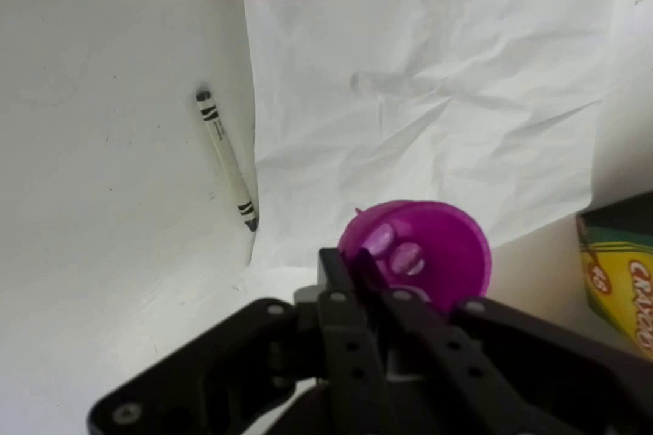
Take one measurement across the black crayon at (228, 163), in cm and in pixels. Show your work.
Physical span ≈ 9.2 cm
Edges: (200, 86), (253, 231)
Span in pixels = √((253 − 200)² + (231 − 86)²) = 154 px
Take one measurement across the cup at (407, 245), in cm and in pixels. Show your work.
Physical span ≈ 5.8 cm
Edges: (349, 222), (490, 278)
Span in pixels = √((490 − 349)² + (278 − 222)²) = 152 px
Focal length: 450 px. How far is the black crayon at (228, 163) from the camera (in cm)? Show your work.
Distance from the camera = focal length × physical span ÷ span in pixels = 450 × 9.2 ÷ 154 = 26.9 cm
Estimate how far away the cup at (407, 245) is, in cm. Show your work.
Distance from the camera = focal length × physical span ÷ span in pixels = 450 × 5.8 ÷ 152 = 17.2 cm
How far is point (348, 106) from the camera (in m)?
0.25
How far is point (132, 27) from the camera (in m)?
0.24
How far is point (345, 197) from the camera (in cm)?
27.2
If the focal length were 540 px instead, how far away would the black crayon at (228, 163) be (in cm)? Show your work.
Distance from the camera = focal length × physical span ÷ span in pixels = 540 × 9.2 ÷ 154 = 32.3 cm
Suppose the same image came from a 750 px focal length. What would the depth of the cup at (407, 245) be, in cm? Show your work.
Distance from the camera = focal length × physical span ÷ span in pixels = 750 × 5.8 ÷ 152 = 28.6 cm
